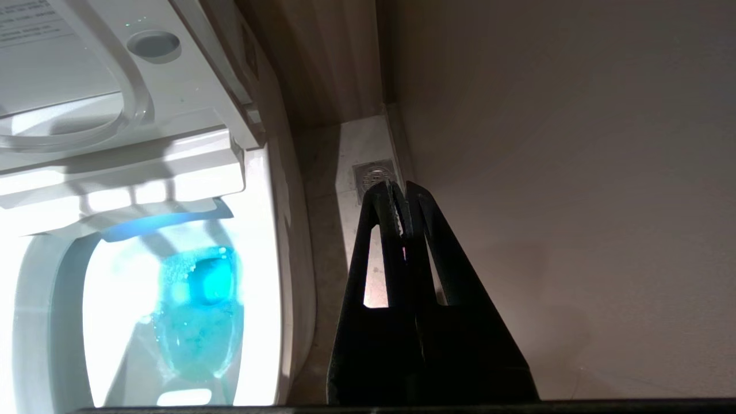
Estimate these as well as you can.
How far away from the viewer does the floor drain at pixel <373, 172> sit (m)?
0.936 metres.
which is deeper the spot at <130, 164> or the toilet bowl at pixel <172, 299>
The toilet bowl at pixel <172, 299>.
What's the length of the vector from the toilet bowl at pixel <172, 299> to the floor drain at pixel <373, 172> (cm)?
52.5 centimetres.
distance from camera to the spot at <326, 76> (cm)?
79.7 centimetres.
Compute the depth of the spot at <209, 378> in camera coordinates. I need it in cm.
57.9 centimetres.
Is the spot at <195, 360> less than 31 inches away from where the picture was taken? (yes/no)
Yes.
